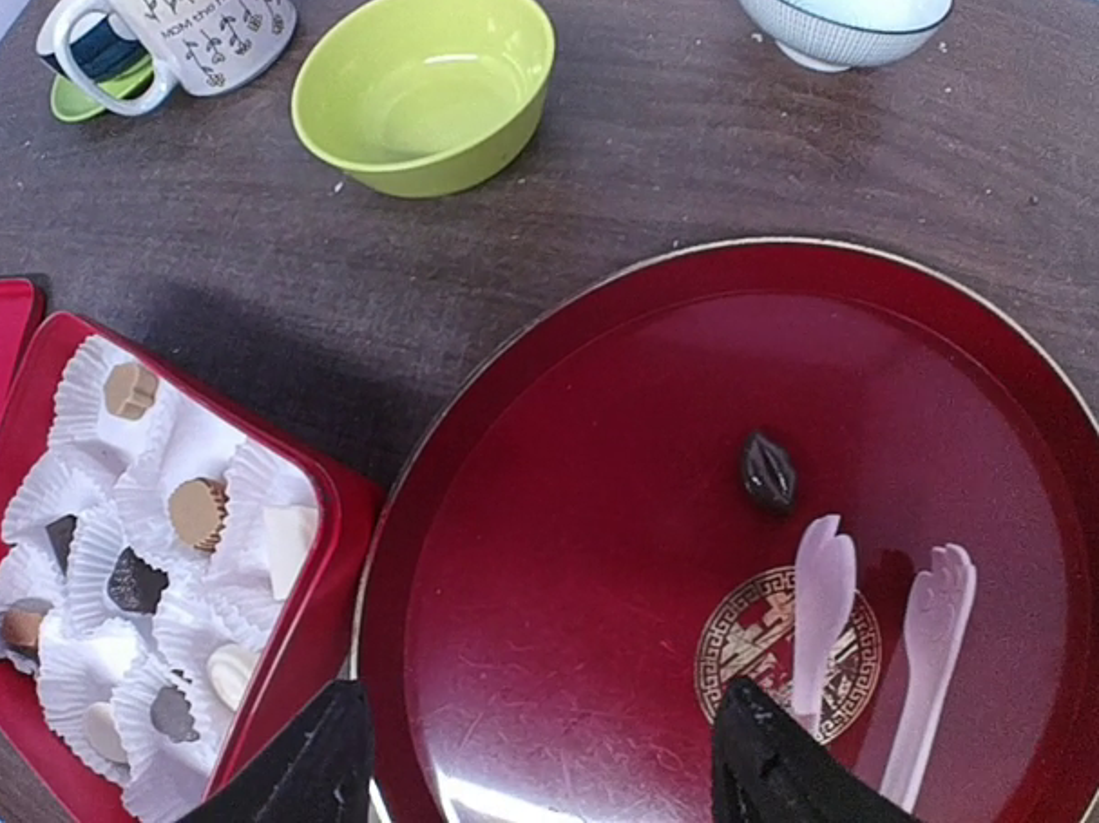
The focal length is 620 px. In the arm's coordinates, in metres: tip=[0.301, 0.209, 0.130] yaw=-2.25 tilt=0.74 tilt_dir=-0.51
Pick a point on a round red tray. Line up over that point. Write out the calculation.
Round red tray: at (578, 574)
Going straight down, the gripper lands at: (589, 642)
Error right in the image ≈ -0.004 m
Error up in the image ≈ 0.025 m
Image right, in the arm's axes = (cos(yaw), sin(yaw)) = (cos(-2.25), sin(-2.25)) = (-0.628, -0.778)
Image up, in the arm's axes = (-sin(yaw), cos(yaw)) = (0.778, -0.628)
Move = error right * image right + error up * image up = -0.004 * (-0.628, -0.778) + 0.025 * (0.778, -0.628) = (0.022, -0.013) m
New position = tip + move = (0.301, 0.209) + (0.022, -0.013) = (0.323, 0.196) m
Length of the move = sqrt(0.022^2 + (-0.013)^2) = 0.026 m
Already lined up (within 0.02 m)? 0.026 >= 0.02, so no
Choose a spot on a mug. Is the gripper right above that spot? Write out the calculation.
Mug: at (212, 17)
Going straight down, the gripper lands at: (589, 642)
Error right in the image ≈ -0.177 m
Error up in the image ≈ 0.291 m
Image right, in the arm's axes = (cos(yaw), sin(yaw)) = (cos(-2.25), sin(-2.25)) = (-0.628, -0.778)
Image up, in the arm's axes = (-sin(yaw), cos(yaw)) = (0.778, -0.628)
Move = error right * image right + error up * image up = -0.177 * (-0.628, -0.778) + 0.291 * (0.778, -0.628) = (0.338, -0.045) m
New position = tip + move = (0.301, 0.209) + (0.338, -0.045) = (0.639, 0.164) m
Length of the move = sqrt(0.338^2 + (-0.045)^2) = 0.341 m
Lined up (within 0.02 m)? 0.341 >= 0.02, so no
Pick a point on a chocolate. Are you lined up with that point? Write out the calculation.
Chocolate: at (134, 586)
Going straight down, the gripper lands at: (589, 642)
Error right in the image ≈ -0.192 m
Error up in the image ≈ 0.011 m
Image right, in the arm's axes = (cos(yaw), sin(yaw)) = (cos(-2.25), sin(-2.25)) = (-0.628, -0.778)
Image up, in the arm's axes = (-sin(yaw), cos(yaw)) = (0.778, -0.628)
Move = error right * image right + error up * image up = -0.192 * (-0.628, -0.778) + 0.011 * (0.778, -0.628) = (0.129, 0.142) m
New position = tip + move = (0.301, 0.209) + (0.129, 0.142) = (0.430, 0.351) m
Length of the move = sqrt(0.129^2 + 0.142^2) = 0.192 m
Lined up (within 0.02 m)? 0.192 >= 0.02, so no
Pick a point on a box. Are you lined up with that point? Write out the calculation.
Box: at (296, 668)
Going straight down, the gripper lands at: (589, 642)
Error right in the image ≈ -0.093 m
Error up in the image ≈ -0.009 m
Image right, in the arm's axes = (cos(yaw), sin(yaw)) = (cos(-2.25), sin(-2.25)) = (-0.628, -0.778)
Image up, in the arm's axes = (-sin(yaw), cos(yaw)) = (0.778, -0.628)
Move = error right * image right + error up * image up = -0.093 * (-0.628, -0.778) + (-0.009) * (0.778, -0.628) = (0.051, 0.078) m
New position = tip + move = (0.301, 0.209) + (0.051, 0.078) = (0.352, 0.287) m
Length of the move = sqrt(0.051^2 + 0.078^2) = 0.093 m
Lined up (within 0.02 m)? 0.093 >= 0.02, so no
